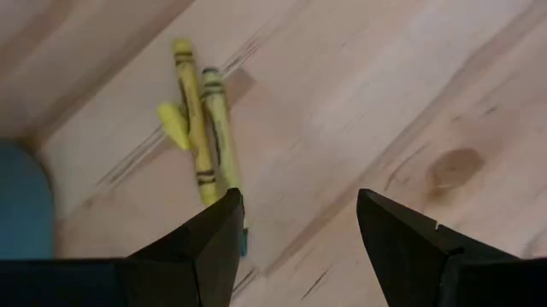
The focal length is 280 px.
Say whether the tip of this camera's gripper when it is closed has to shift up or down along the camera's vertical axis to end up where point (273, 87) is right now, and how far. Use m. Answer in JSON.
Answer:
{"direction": "up", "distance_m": 0.052}

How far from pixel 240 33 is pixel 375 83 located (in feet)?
0.240

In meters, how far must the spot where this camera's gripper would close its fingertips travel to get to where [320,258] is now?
0.042

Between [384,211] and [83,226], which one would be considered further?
[83,226]

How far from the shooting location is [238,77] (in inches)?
5.55

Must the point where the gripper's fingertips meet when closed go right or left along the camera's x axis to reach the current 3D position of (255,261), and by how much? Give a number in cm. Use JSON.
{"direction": "left", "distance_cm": 2.2}

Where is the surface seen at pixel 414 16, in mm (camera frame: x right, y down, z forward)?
(68, -69, 138)

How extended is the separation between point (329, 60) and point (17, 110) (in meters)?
0.169

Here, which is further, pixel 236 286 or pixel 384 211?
pixel 236 286

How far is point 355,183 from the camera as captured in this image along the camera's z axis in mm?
134

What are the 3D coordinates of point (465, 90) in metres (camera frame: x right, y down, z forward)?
(0.091, -0.030, 0.134)

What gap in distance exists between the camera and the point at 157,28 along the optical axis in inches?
5.76

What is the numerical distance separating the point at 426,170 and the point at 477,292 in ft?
0.296

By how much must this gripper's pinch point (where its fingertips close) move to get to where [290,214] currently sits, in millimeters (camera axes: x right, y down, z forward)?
(-5, 12, 27)

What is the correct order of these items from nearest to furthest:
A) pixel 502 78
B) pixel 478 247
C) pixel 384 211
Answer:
pixel 478 247 < pixel 384 211 < pixel 502 78

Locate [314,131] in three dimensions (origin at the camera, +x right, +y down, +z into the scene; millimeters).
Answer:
(18, -11, 137)

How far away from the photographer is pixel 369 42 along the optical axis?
0.138 m

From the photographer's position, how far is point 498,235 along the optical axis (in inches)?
5.04

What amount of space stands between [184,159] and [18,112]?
0.315ft

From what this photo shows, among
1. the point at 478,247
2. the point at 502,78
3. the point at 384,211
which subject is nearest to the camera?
the point at 478,247

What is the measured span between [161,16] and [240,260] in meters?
0.134

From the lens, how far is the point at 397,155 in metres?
0.134

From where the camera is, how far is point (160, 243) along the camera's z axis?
0.206ft

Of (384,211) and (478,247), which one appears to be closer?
(478,247)

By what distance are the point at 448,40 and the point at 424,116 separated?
0.132 feet

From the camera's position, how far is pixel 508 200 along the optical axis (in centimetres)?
12.9

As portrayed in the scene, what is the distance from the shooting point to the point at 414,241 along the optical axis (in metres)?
0.069
